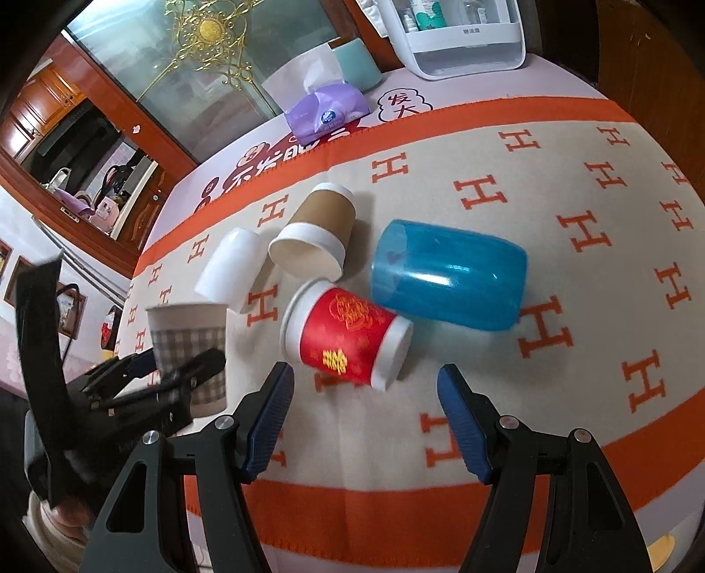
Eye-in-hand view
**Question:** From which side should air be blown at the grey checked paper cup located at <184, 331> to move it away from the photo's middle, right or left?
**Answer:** right

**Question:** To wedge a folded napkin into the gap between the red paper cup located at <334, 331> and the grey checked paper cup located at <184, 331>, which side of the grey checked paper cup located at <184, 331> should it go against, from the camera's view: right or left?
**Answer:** right

